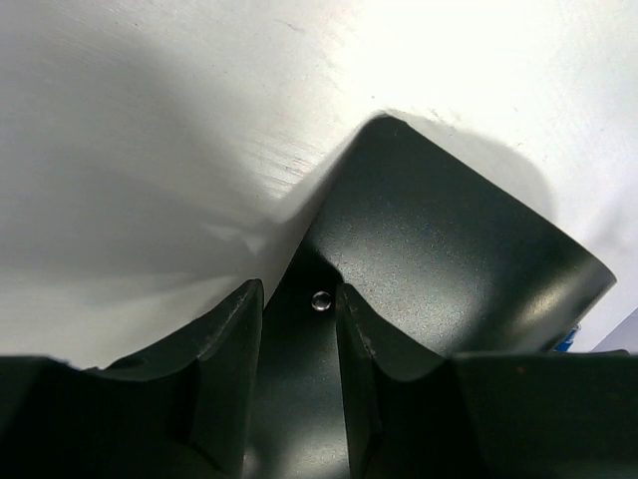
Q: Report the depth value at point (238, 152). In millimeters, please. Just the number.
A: 122
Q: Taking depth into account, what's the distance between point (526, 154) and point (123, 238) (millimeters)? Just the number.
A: 198
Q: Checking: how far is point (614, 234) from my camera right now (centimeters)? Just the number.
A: 37.1
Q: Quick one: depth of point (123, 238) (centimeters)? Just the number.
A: 12.1
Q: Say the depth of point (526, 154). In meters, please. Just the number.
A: 0.206
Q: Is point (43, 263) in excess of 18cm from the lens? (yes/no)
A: No.
